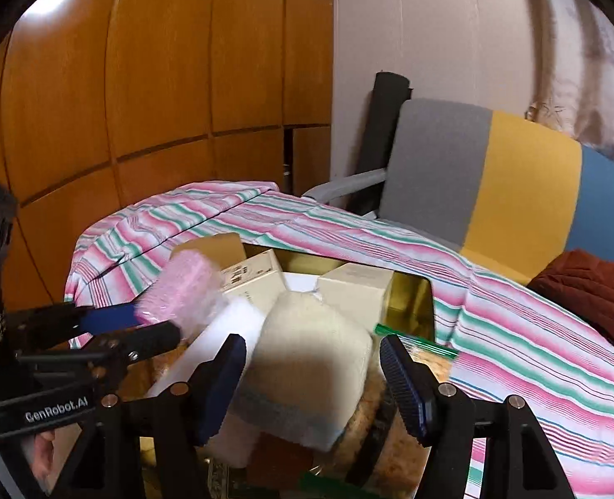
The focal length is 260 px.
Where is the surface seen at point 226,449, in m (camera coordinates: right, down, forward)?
(-0.041, 0.097, 0.093)

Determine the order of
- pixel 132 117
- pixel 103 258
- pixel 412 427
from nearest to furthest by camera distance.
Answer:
1. pixel 412 427
2. pixel 103 258
3. pixel 132 117

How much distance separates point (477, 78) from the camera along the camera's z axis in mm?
732

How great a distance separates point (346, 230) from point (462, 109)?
0.740 m

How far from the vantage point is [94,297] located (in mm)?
298

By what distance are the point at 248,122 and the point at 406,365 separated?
42.85 inches

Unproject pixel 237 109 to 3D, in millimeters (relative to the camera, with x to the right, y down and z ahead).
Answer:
(-281, -569, 897)

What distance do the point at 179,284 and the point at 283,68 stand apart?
1.199m

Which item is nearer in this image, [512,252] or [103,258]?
[103,258]

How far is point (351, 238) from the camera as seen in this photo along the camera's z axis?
0.403 metres

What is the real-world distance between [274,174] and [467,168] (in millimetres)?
831

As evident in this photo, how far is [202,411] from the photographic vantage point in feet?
0.198

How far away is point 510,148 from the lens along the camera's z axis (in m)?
0.601

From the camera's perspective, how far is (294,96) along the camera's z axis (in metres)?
1.088

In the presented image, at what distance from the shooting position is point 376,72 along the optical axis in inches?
41.08

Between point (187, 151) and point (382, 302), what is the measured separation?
2.954ft

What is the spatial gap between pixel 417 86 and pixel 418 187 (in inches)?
21.86

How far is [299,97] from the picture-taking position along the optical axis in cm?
111.5

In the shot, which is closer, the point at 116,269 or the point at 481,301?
the point at 481,301

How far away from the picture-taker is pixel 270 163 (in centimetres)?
112.8

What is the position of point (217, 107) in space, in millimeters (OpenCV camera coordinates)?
(-341, -550, 829)

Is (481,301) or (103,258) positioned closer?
(481,301)

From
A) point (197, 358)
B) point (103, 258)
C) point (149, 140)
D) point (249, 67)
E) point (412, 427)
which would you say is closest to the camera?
point (412, 427)
